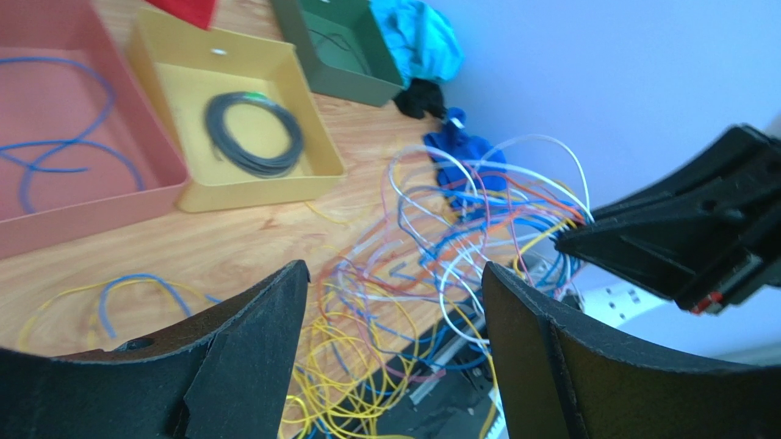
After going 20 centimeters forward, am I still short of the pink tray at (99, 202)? No
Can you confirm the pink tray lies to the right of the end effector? No
